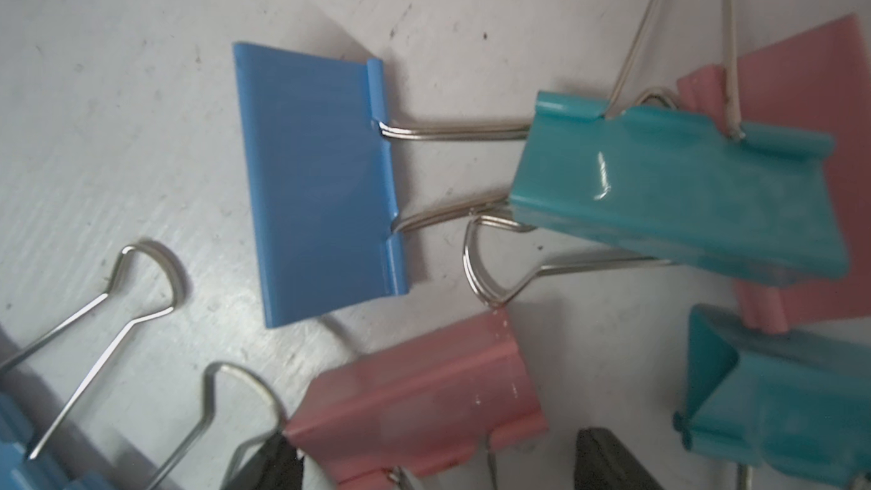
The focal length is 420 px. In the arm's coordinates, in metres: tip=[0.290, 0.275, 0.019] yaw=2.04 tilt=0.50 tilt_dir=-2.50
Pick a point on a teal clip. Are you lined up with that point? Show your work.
Teal clip: at (819, 419)
Going straight down, the gripper lands at: (425, 446)
Gap right in the picture ≈ 0.074 m
Gap up in the picture ≈ 0.013 m
Picture right, in the arm's axes = (cos(yaw), sin(yaw)) = (cos(2.04), sin(2.04)) = (-0.452, 0.892)
Picture up, in the arm's axes = (-sin(yaw), cos(yaw)) = (-0.892, -0.452)
Move = gap right × picture right + gap up × picture up = 0.074 × (-0.452, 0.892) + 0.013 × (-0.892, -0.452) = (-0.045, 0.060) m
Goal = tip + move = (0.290, 0.275) + (-0.045, 0.060) = (0.245, 0.335) m
Distance to move = √((-0.045)² + 0.060²) = 0.075 m
Lined up (within 0.02 m)? 0.075 ≥ 0.02, so no
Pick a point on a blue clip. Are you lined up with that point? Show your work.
Blue clip: at (319, 179)
Going straight down, the gripper lands at: (425, 446)
Gap right in the picture ≈ -0.022 m
Gap up in the picture ≈ 0.055 m
Picture right, in the arm's axes = (cos(yaw), sin(yaw)) = (cos(2.04), sin(2.04)) = (-0.452, 0.892)
Picture up, in the arm's axes = (-sin(yaw), cos(yaw)) = (-0.892, -0.452)
Move = gap right × picture right + gap up × picture up = -0.022 × (-0.452, 0.892) + 0.055 × (-0.892, -0.452) = (-0.039, -0.044) m
Goal = tip + move = (0.290, 0.275) + (-0.039, -0.044) = (0.251, 0.231) m
Distance to move = √((-0.039)² + (-0.044)²) = 0.059 m
Lined up (within 0.02 m)? 0.059 ≥ 0.02, so no
